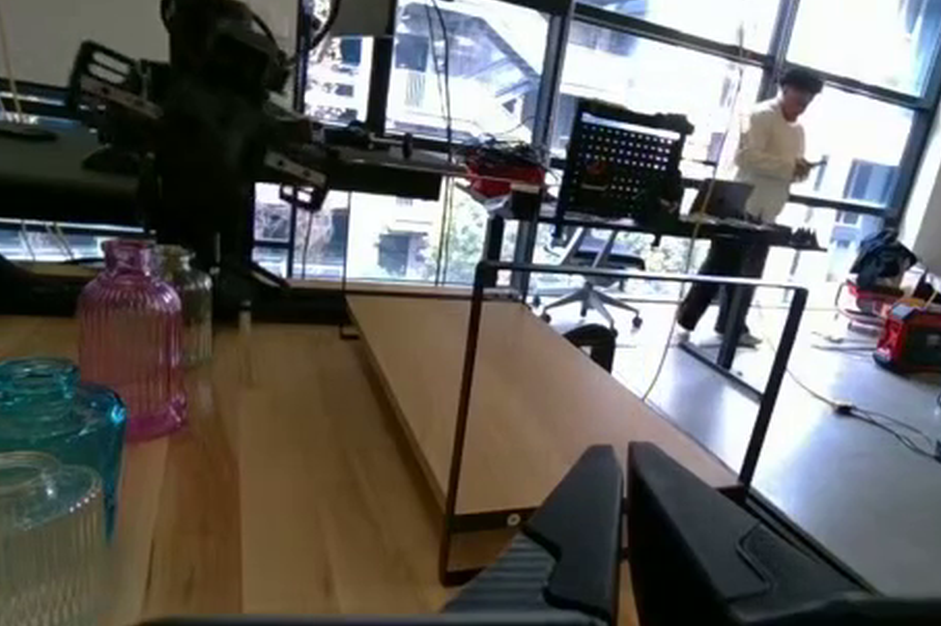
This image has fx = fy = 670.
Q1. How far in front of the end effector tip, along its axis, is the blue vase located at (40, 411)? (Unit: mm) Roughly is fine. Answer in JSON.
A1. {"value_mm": 183}

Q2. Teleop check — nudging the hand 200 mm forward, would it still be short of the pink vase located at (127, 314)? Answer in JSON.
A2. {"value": true}

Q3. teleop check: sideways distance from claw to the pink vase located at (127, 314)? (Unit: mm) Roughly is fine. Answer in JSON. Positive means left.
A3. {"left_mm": 276}

